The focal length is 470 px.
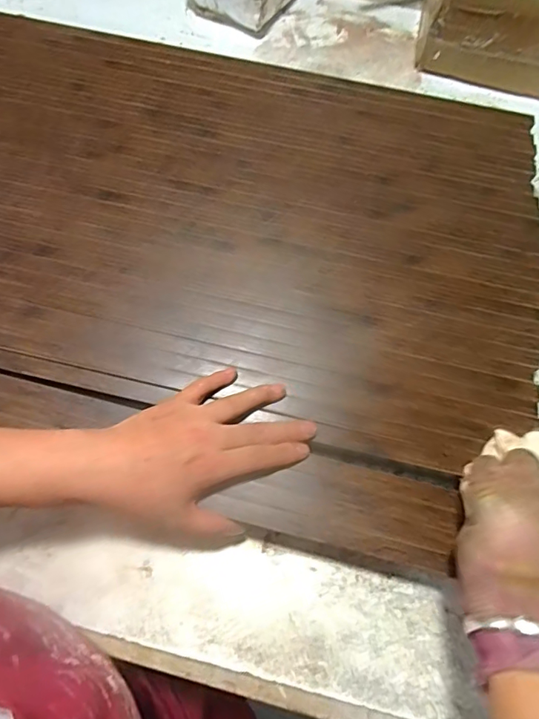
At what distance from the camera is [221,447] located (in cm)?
36.3

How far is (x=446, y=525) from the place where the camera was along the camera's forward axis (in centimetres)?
37.7

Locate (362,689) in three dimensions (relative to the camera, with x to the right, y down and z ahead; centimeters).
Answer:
(6.9, 24.1, 38.6)

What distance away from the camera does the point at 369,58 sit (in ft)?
2.013

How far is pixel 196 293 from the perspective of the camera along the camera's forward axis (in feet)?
1.431

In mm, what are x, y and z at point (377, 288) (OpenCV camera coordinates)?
(102, -70, 447)

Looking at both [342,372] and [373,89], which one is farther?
[373,89]

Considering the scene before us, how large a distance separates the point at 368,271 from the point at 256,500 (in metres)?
0.232

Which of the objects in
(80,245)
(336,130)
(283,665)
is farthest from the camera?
(336,130)

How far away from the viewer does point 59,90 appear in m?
0.514

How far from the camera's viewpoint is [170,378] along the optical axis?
412 millimetres

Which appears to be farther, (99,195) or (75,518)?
(99,195)

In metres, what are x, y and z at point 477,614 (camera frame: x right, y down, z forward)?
(0.124, 0.148, 0.303)

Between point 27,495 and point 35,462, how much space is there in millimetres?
20

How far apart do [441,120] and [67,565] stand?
58.2cm

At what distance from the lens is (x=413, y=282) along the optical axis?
45.0 cm

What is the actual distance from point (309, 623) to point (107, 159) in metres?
0.472

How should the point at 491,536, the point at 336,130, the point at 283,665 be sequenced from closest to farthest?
1. the point at 491,536
2. the point at 283,665
3. the point at 336,130

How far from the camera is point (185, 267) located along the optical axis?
1.456 feet

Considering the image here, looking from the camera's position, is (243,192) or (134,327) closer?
(134,327)

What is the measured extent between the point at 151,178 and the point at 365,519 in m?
0.379

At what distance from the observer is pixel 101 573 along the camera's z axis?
39.9 cm

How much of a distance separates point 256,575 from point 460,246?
355 millimetres
